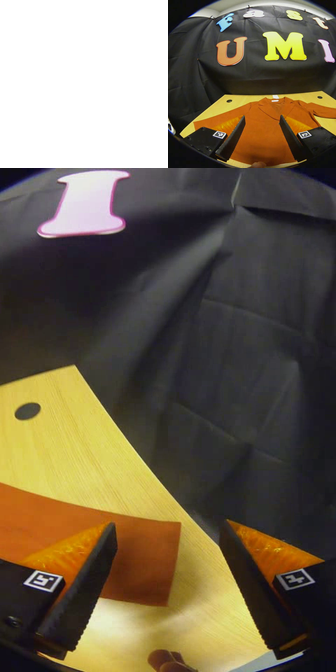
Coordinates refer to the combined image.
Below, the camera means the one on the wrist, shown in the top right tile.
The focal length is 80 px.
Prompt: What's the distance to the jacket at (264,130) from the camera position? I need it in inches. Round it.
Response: 11 inches

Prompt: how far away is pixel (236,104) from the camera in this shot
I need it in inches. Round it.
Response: 22 inches

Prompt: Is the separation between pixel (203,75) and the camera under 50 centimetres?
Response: nope

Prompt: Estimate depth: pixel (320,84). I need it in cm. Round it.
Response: 48 centimetres

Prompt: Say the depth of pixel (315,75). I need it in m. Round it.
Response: 0.47 metres

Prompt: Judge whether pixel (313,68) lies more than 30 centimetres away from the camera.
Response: yep

